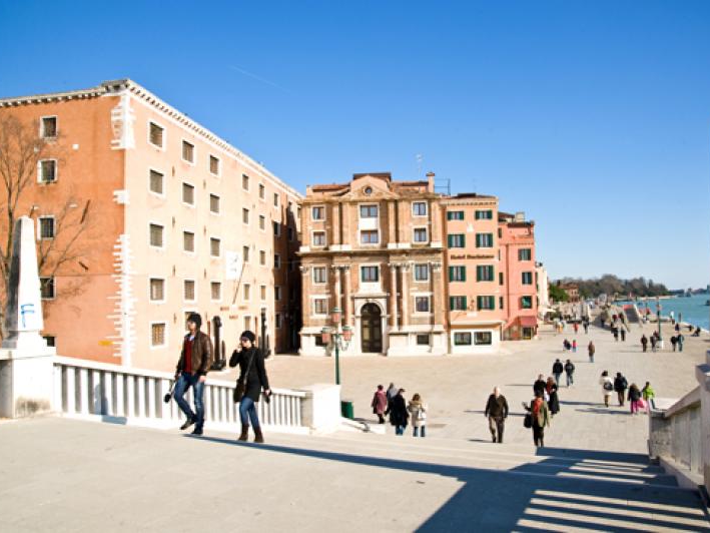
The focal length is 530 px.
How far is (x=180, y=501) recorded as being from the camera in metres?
4.88

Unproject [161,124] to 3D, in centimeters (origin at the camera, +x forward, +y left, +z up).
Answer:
(2909, 1048, 770)

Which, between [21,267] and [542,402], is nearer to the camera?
[21,267]

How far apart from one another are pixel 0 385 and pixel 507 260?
52995 mm

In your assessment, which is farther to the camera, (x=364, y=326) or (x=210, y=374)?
(x=364, y=326)

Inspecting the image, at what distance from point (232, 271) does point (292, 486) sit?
1283 inches

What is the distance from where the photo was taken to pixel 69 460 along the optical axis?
19.9ft

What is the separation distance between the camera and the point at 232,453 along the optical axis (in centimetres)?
670

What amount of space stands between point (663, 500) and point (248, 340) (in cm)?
566

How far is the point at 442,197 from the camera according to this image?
49093 millimetres

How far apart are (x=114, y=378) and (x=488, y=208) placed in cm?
4329

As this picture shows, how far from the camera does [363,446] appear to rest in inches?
361

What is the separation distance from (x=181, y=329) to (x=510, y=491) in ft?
88.8

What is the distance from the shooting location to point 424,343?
44.1 meters

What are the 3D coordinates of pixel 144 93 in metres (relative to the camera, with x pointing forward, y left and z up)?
(27.41, 10.74, 8.83)

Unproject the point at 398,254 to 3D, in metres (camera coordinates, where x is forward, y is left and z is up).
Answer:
(44.47, -3.64, 0.97)

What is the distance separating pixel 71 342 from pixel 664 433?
81.9 feet

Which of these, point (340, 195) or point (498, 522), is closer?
point (498, 522)

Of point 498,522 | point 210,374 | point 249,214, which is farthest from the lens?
point 249,214

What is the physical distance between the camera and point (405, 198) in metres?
44.4

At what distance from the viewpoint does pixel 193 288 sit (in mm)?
31798

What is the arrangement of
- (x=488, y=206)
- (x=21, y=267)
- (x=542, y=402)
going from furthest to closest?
(x=488, y=206)
(x=542, y=402)
(x=21, y=267)

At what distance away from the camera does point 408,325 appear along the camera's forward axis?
4395cm
